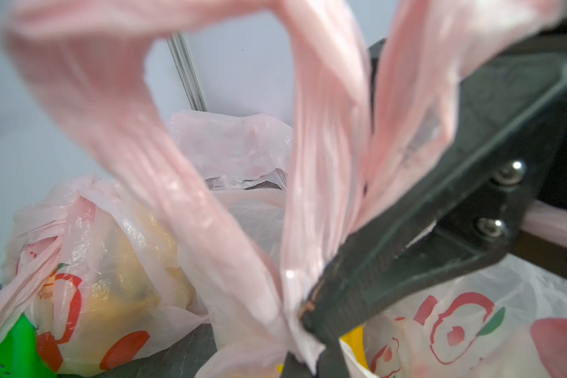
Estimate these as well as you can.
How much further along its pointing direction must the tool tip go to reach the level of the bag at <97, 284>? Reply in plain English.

4.7 in ahead.

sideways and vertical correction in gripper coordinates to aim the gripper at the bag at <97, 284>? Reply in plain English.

Move the gripper 9.3 in to the left and 4.2 in down.

